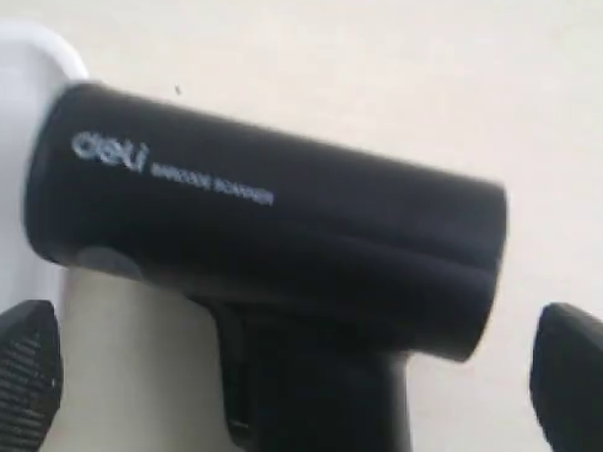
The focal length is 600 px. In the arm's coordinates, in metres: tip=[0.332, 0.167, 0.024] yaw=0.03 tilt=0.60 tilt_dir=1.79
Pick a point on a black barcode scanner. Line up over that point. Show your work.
Black barcode scanner: pixel (337, 262)
Going straight down, the gripper lands at: (310, 343)
Gap right in the picture ≈ 0.007 m
Gap up in the picture ≈ 0.017 m
Picture right, in the arm's axes = (cos(yaw), sin(yaw)) = (cos(0.03), sin(0.03)) = (1.000, 0.030)
Picture up, in the arm's axes = (-sin(yaw), cos(yaw)) = (-0.030, 1.000)
Move = gap right * picture right + gap up * picture up = 0.007 * (1.000, 0.030) + 0.017 * (-0.030, 1.000) = (0.006, 0.017) m
Target = tip + move = (0.332, 0.167) + (0.006, 0.017) = (0.338, 0.184) m
Distance to move = sqrt(0.006^2 + 0.017^2) = 0.018 m
Lined up before the move (within 0.02 m)? 0.018 < 0.02, so yes
